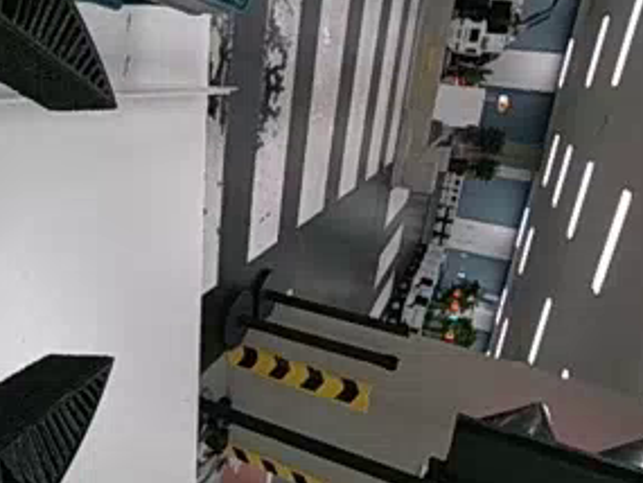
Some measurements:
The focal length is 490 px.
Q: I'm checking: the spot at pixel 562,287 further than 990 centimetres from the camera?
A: no
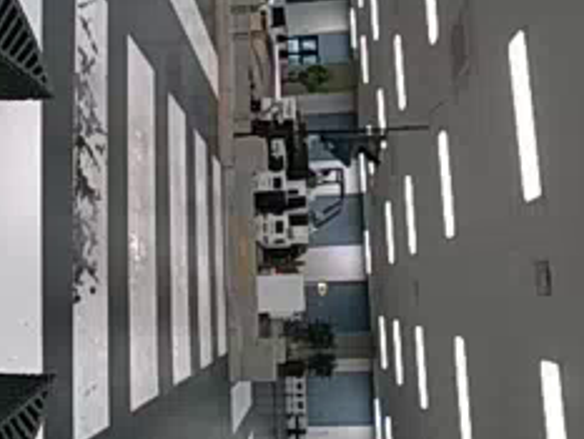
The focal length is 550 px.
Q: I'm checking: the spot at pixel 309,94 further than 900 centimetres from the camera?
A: yes
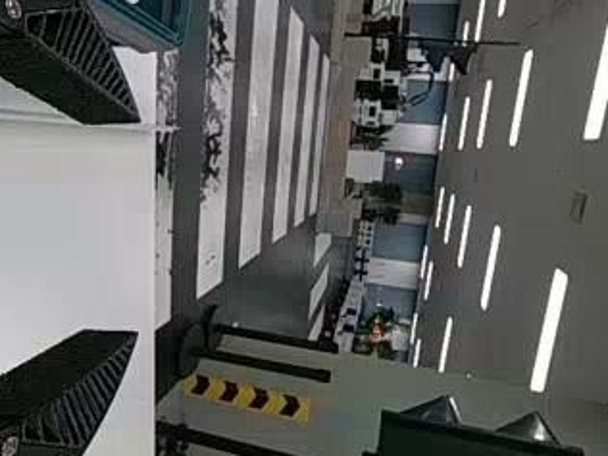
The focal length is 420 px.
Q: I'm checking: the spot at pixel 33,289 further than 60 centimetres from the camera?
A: no
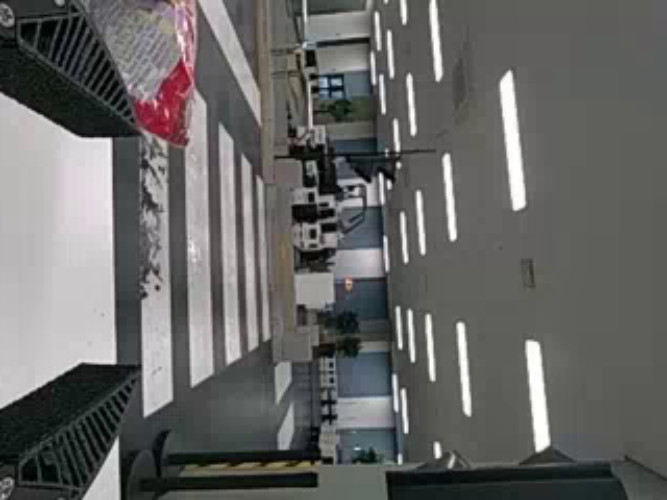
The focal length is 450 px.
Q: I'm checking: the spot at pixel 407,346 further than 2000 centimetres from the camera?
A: no
